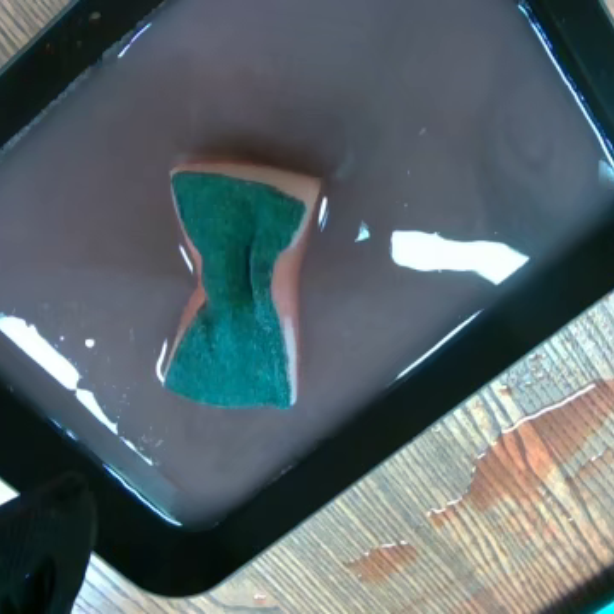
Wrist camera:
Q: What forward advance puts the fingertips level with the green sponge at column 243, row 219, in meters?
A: 0.125 meters
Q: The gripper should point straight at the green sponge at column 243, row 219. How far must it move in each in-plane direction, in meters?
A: Left 0.043 meters / up 0.013 meters
